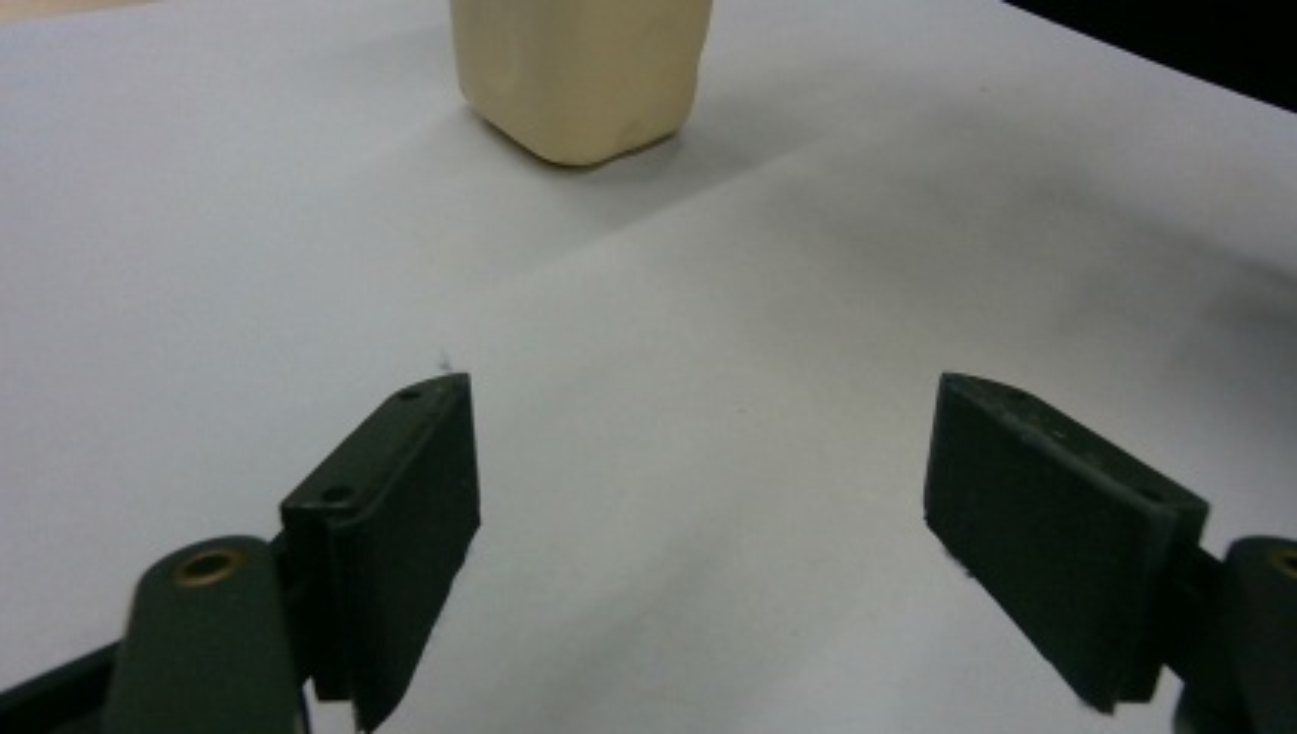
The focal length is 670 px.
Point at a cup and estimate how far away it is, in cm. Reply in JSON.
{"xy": [582, 71], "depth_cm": 23.5}
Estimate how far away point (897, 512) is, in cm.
18.5
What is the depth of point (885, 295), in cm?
24.8
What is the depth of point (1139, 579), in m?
0.067
